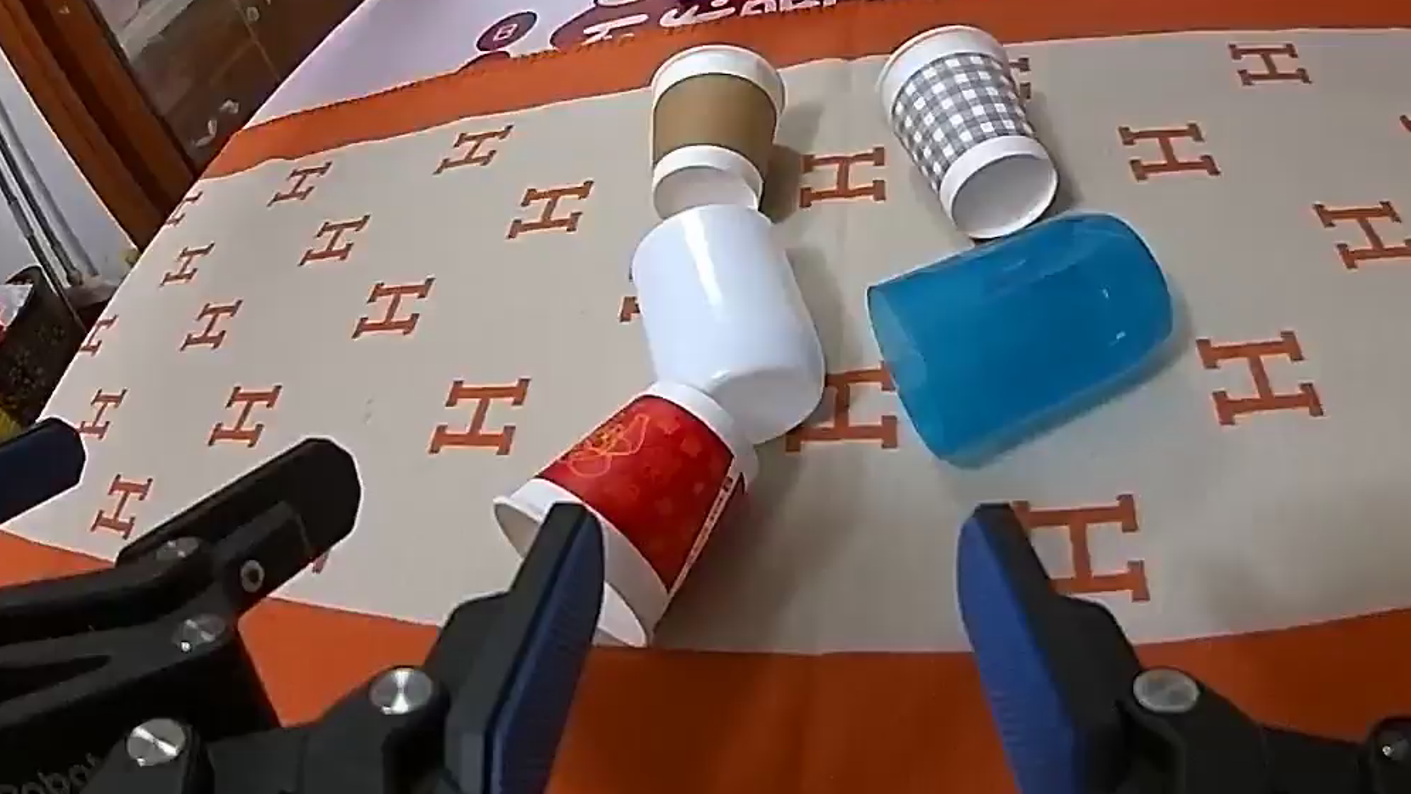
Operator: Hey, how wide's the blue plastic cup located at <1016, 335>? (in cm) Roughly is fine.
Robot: 7 centimeters
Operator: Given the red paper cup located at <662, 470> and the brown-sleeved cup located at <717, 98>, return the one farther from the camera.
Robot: the brown-sleeved cup
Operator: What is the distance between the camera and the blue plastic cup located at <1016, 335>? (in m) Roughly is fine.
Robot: 0.29 meters
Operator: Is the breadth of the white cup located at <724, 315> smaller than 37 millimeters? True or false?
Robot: false
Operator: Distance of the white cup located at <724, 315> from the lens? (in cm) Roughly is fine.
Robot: 33 centimeters
